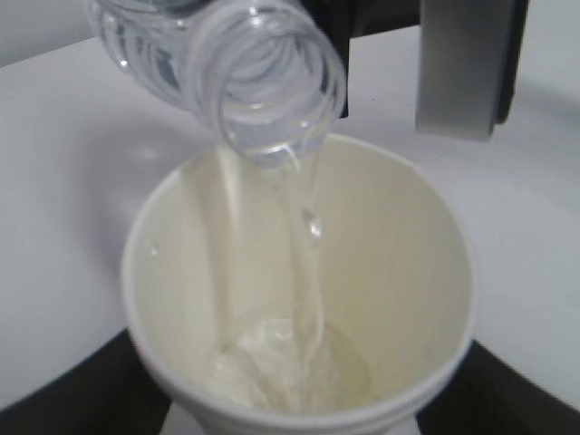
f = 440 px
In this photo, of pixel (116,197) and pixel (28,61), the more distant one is pixel (28,61).
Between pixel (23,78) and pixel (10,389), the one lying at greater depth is pixel (23,78).
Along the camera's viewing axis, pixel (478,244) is 9.3 inches out.
